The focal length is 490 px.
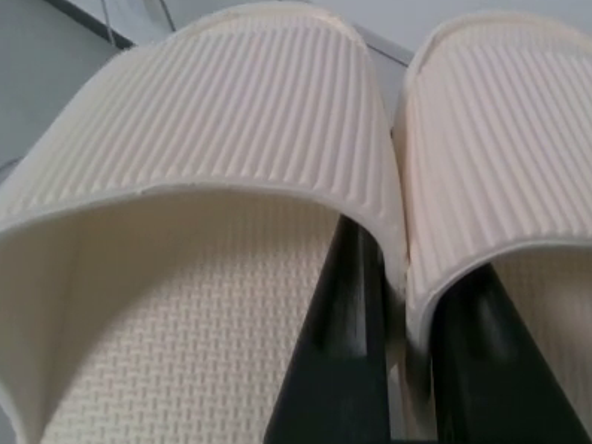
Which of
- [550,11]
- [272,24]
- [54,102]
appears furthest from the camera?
[54,102]

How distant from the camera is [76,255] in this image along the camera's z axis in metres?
0.146

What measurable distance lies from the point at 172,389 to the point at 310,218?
0.059 meters

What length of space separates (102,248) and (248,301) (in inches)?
1.76

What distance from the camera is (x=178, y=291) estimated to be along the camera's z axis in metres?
0.145

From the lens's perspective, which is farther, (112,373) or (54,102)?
(54,102)

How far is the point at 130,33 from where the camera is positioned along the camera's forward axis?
59.40 inches

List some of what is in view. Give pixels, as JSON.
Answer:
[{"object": "slippers", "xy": [236, 130]}]

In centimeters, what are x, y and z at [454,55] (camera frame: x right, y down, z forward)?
(4.8, -5.1, 14.4)

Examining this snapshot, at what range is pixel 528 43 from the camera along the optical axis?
0.147 m

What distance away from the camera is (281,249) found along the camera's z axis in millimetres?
145

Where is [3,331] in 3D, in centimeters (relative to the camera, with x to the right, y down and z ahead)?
(-7.0, 2.7, 12.8)

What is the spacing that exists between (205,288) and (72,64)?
64.22 inches

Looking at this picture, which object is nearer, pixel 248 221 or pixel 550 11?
pixel 248 221

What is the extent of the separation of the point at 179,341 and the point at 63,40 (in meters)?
1.723

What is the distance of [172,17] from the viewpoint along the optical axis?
4.103 ft

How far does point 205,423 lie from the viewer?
122 mm

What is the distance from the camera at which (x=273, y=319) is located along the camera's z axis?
0.136 metres
